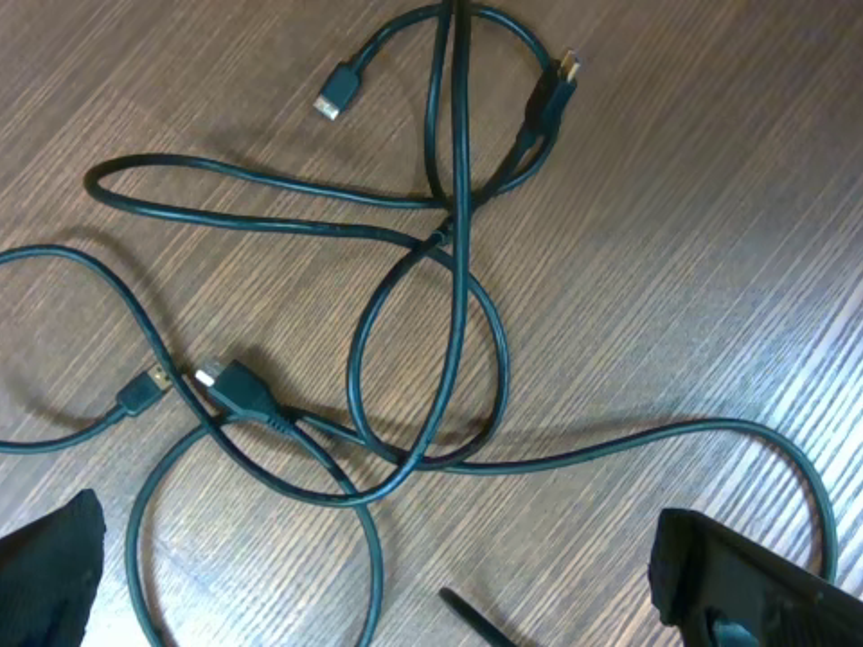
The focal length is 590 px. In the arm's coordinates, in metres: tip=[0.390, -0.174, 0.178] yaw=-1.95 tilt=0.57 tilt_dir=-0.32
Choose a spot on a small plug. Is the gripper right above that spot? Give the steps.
Small plug: pixel (142, 392)
Spot straight below the gripper: (403, 449)
Gap right in the picture ≈ -0.129 m
Gap up in the picture ≈ 0.026 m
Picture right, in the arm's axes = (cos(yaw), sin(yaw)) = (cos(-1.95), sin(-1.95)) = (-0.370, -0.929)
Picture up, in the arm's axes = (-sin(yaw), cos(yaw)) = (0.929, -0.370)
Move = gap right * picture right + gap up * picture up = -0.129 * (-0.370, -0.929) + 0.026 * (0.929, -0.370) = (0.072, 0.110) m
Target = tip + move = (0.390, -0.174) + (0.072, 0.110) = (0.462, -0.064) m
Length of the move = sqrt(0.072^2 + 0.110^2) = 0.131 m
Lined up (within 0.02 m)? 0.131 >= 0.02, so no
